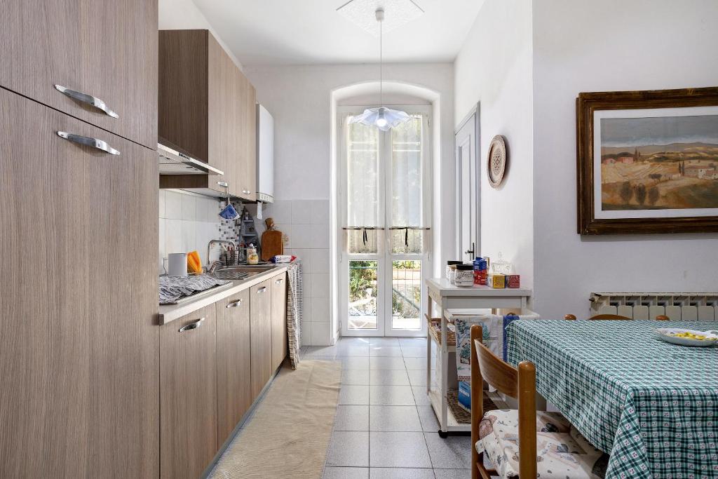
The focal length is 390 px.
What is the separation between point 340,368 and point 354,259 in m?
1.41

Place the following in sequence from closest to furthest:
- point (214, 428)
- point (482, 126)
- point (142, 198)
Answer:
point (142, 198) → point (214, 428) → point (482, 126)

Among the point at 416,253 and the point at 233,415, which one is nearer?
the point at 233,415

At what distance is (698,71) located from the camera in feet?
7.34

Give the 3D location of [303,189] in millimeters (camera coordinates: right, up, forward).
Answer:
(-577, 529, 4141)

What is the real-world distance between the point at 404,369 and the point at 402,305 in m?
1.18

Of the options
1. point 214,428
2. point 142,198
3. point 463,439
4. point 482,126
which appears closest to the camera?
point 142,198

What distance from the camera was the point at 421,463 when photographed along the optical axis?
204 centimetres

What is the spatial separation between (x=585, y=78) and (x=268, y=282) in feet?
7.78

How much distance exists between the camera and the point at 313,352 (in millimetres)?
3984

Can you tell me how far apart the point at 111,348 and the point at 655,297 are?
8.41 ft

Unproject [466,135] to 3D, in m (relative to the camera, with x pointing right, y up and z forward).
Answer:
(0.99, 0.96, 3.63)

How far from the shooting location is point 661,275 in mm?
2234

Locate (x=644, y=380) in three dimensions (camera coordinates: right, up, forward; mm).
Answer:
(695, -343, 960)

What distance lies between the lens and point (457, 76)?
4.02 m

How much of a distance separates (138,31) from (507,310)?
2414mm

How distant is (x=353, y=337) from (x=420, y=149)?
2.30 m

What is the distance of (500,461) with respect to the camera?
121cm

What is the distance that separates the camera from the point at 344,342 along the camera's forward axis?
4.36m

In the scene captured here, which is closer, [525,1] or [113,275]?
[113,275]

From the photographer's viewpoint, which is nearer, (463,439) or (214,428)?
(214,428)

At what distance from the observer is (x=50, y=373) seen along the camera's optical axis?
867 millimetres

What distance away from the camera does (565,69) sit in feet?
7.29
